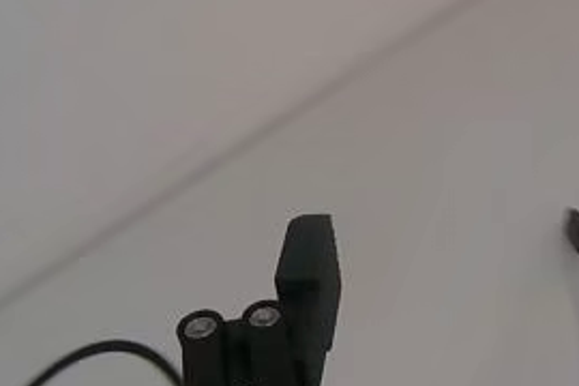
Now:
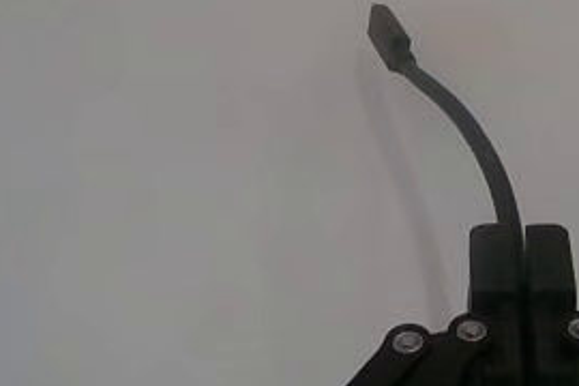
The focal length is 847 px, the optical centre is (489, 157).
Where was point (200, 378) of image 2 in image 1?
out of view
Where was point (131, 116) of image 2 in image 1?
hidden
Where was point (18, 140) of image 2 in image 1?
[226, 285]
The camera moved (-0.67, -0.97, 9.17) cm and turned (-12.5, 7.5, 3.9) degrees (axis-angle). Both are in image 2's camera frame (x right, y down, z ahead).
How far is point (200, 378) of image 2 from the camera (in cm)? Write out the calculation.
In image 1: out of view, so can't triangulate
Depth ≈ 23.3 cm
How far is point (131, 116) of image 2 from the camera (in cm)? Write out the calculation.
In image 1: hidden, so can't triangulate
Depth ≈ 31.6 cm
